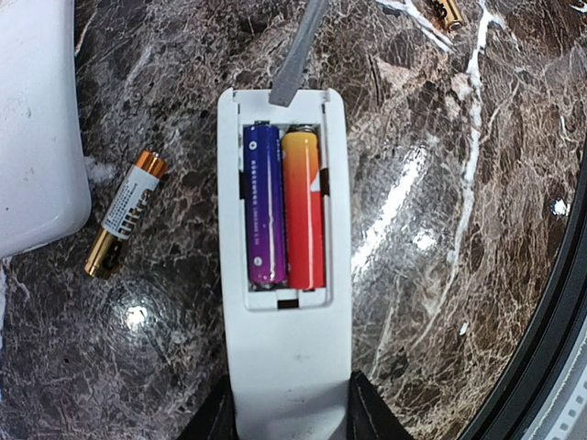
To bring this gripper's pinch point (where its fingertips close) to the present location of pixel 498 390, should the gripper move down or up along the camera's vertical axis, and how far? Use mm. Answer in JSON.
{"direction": "down", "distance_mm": 30}

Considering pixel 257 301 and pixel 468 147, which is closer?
pixel 257 301

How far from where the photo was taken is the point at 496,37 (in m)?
0.119

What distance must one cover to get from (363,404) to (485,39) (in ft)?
0.549

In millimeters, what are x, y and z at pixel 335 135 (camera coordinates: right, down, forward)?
(14, -24, 84)

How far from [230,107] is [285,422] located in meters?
0.091

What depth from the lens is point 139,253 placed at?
95mm

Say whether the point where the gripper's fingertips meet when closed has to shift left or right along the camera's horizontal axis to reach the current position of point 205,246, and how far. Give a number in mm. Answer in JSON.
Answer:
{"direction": "left", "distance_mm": 28}

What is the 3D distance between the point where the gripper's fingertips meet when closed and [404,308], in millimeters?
49

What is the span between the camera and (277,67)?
10.3 cm

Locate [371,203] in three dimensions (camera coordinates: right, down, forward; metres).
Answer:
(0.030, -0.006, 0.106)

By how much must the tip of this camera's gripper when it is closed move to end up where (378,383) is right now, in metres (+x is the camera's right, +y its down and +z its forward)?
(0.033, 0.008, 0.014)

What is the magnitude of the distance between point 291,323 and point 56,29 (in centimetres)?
12.6

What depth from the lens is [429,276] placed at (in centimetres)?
10.9

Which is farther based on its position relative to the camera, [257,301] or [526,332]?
[526,332]

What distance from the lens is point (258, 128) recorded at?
82mm

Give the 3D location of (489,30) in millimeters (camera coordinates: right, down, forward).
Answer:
(106, -99, 119)

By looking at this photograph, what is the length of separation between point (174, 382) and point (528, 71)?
8.73 inches

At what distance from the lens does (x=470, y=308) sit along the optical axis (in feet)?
0.368

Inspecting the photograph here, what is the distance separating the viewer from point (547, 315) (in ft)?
0.393

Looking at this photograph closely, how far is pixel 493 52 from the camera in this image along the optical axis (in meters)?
0.118

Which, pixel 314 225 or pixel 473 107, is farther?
pixel 473 107

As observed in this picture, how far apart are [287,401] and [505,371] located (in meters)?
0.115

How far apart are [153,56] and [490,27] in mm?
162

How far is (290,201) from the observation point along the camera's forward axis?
83mm
